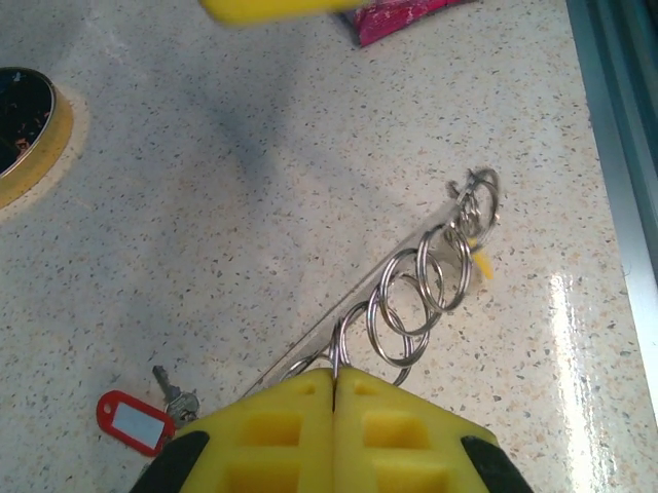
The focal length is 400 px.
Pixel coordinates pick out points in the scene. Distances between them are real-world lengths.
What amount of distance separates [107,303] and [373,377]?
0.221 meters

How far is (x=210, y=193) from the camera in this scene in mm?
278

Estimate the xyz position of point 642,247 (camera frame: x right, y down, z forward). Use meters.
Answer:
(0.173, 0.001, 0.219)

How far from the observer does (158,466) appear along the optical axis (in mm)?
56

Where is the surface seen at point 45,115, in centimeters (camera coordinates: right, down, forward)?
(-22.4, -10.3, 31.3)

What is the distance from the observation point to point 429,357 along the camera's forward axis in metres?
0.206

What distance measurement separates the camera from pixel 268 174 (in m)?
0.279

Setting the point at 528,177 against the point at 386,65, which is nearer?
the point at 528,177

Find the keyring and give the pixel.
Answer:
(412, 298)

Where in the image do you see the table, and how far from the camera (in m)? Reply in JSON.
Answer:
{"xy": [257, 154], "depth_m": 0.290}

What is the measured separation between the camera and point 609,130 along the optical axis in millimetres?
260

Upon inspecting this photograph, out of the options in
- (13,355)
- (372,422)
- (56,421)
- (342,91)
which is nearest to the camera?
(372,422)

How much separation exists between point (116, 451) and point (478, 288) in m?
0.210

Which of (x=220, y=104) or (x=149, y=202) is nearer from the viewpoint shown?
(x=149, y=202)

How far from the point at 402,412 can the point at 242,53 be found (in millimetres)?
351

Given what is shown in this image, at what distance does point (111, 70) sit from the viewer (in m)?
0.363

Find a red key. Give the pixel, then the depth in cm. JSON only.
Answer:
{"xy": [139, 421], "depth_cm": 21.1}

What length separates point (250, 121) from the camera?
1.004ft

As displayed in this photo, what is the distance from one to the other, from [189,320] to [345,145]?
0.510ft

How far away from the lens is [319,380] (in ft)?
0.273
